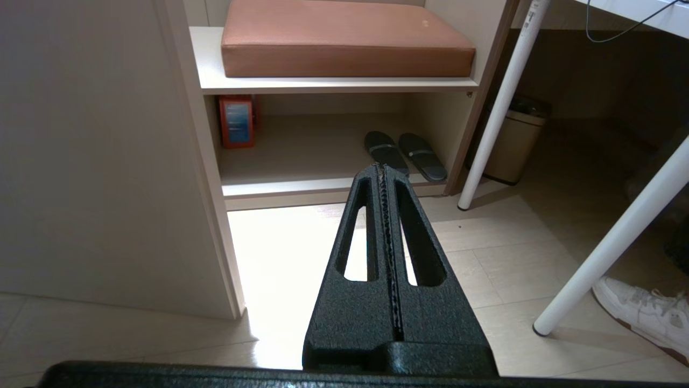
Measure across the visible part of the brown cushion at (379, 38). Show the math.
Real size ≈ 69.5 cm
Edge pixels: (222, 38), (465, 38)
Size in pixels = 465 - 222 = 243 px
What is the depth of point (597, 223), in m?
1.209
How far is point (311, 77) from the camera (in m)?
0.947
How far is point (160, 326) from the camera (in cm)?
84.6
